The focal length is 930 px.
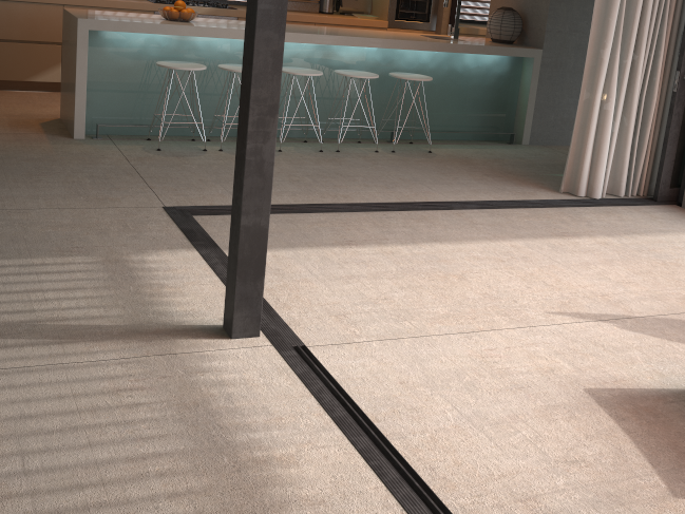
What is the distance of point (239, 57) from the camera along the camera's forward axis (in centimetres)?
747

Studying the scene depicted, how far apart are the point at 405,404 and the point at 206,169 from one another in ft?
11.4

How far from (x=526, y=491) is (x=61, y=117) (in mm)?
5740

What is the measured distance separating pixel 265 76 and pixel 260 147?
0.28m

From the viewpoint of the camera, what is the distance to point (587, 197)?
6.84 meters

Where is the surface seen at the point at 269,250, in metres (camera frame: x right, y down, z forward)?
(-0.39, -0.04, 5.02)

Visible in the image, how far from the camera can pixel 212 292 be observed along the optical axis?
430 centimetres

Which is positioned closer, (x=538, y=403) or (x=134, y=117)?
(x=538, y=403)

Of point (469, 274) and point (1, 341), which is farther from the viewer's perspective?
point (469, 274)

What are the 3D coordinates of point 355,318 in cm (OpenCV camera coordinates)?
(6, 27, 423)

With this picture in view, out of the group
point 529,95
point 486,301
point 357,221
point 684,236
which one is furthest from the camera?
point 529,95

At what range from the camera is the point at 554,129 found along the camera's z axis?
8728 mm

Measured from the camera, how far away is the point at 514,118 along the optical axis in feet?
28.6

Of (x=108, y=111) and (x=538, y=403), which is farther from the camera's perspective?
(x=108, y=111)

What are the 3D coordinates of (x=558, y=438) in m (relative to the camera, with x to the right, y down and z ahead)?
(0.77, 0.64, 3.34)

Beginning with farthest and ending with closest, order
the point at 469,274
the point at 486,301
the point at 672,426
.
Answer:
the point at 469,274 > the point at 486,301 > the point at 672,426

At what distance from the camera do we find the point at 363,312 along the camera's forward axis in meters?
4.30

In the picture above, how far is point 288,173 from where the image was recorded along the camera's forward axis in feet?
21.8

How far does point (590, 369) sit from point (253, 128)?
1.73 metres

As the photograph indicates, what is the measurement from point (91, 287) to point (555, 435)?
83.7 inches

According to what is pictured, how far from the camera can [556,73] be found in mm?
8534

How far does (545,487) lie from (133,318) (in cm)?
184

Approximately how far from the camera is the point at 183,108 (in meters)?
7.43
